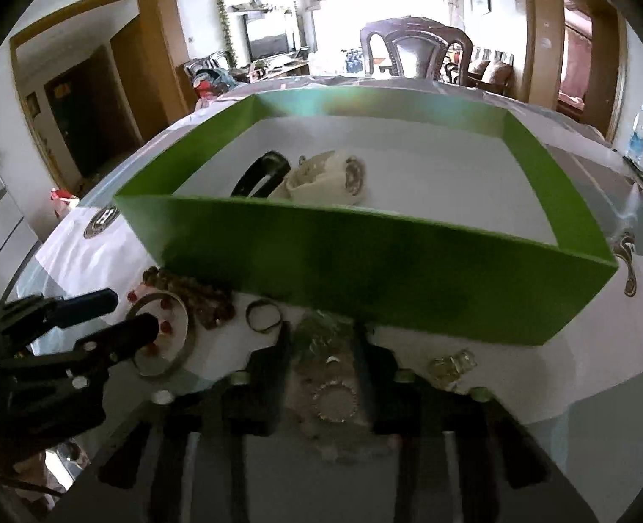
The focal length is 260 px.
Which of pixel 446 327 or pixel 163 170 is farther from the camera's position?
pixel 163 170

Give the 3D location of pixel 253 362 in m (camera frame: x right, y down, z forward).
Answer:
(-0.025, 0.036, 0.087)

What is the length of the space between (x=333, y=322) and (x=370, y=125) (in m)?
0.206

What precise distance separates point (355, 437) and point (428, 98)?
0.274 m

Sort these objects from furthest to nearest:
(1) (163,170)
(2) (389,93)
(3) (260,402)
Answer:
(2) (389,93) → (1) (163,170) → (3) (260,402)

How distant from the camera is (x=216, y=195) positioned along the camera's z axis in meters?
0.227

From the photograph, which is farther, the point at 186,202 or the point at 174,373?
the point at 174,373

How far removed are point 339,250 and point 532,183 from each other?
0.555 feet

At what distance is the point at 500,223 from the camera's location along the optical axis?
0.552ft

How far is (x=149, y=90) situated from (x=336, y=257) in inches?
153.91

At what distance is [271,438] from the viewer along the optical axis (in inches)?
4.04

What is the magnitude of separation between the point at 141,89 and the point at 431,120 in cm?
398.1

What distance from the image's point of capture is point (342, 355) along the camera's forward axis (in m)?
0.125

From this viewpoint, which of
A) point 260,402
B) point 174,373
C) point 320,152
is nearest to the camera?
point 260,402

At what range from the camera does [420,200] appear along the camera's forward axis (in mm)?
195

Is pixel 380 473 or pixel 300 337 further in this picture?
pixel 300 337

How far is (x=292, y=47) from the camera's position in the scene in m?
3.871

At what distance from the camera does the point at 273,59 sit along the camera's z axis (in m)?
3.381

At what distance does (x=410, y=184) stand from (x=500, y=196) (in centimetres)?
8.6

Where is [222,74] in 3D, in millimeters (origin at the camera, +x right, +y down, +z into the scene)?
(-1170, -2204, 2326)

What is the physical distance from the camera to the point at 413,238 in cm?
8.2

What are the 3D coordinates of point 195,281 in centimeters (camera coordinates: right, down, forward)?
(-8.7, 1.4, 16.4)

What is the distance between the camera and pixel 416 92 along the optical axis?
0.658ft
